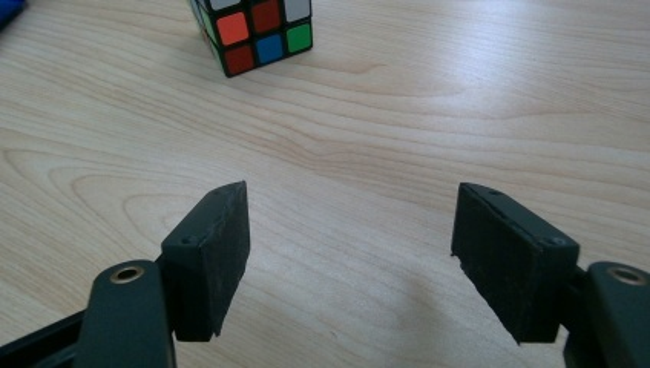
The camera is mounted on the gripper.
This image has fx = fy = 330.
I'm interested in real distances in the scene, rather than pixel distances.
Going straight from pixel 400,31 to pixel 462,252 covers 16.5 cm.
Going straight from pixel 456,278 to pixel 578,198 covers 6.8 cm.
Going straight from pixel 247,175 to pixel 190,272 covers 8.9 cm.
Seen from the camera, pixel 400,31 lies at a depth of 21.1 cm.
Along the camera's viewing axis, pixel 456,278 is 12.4 cm out.
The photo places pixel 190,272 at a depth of 6.6 cm.
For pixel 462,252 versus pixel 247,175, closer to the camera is pixel 462,252.
